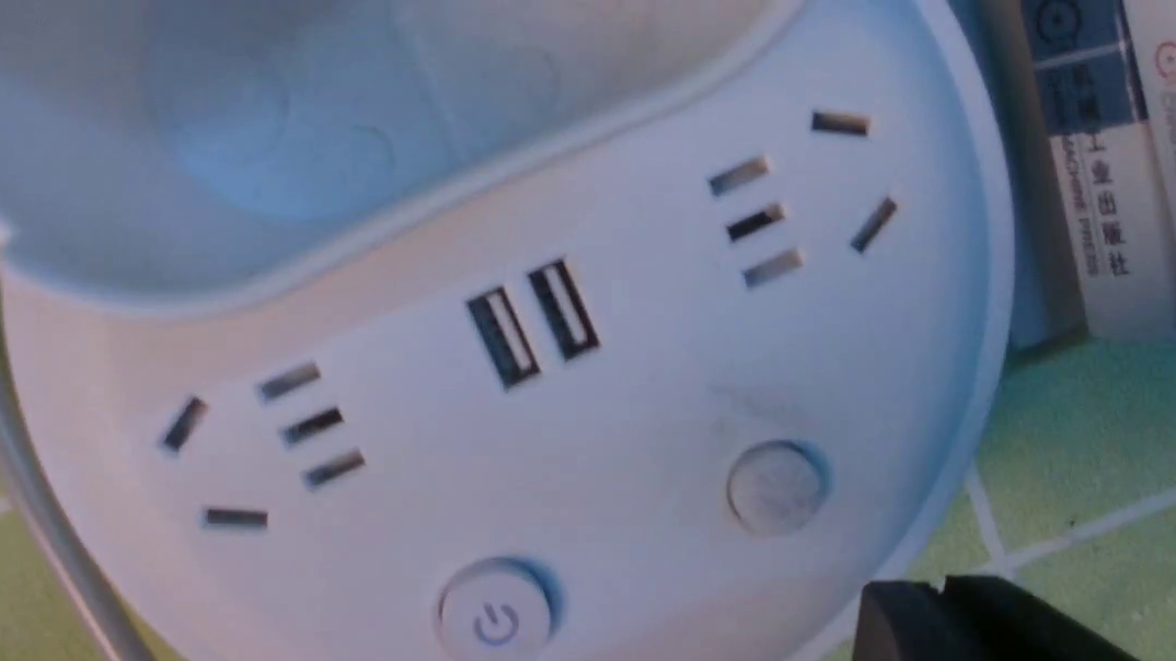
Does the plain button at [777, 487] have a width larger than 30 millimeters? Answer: No
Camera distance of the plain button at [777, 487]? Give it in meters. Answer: 0.139 meters
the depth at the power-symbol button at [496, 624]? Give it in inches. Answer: 5.5 inches
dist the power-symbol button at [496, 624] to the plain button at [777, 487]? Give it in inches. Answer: 1.7 inches
